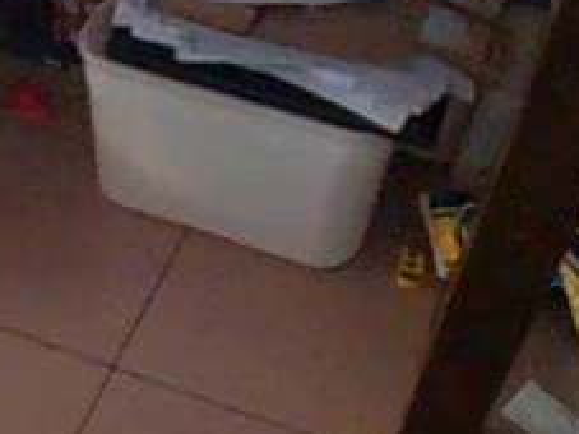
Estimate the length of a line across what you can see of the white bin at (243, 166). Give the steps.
Physical size ~ 29.0 cm
Edge pixels: (87, 88), (365, 227)
Size in pixels = sqrt((365 - 87)**2 + (227 - 88)**2) = 311 px
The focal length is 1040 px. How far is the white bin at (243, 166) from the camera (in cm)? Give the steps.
Depth = focal length * physical size / size in pixels = 1040 * 29.0 / 311 = 97.0 cm
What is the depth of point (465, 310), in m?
0.723
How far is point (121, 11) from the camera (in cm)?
91.2
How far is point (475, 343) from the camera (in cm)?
74.3
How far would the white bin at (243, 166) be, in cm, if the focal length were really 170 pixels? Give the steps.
Depth = focal length * physical size / size in pixels = 170 * 29.0 / 311 = 15.9 cm
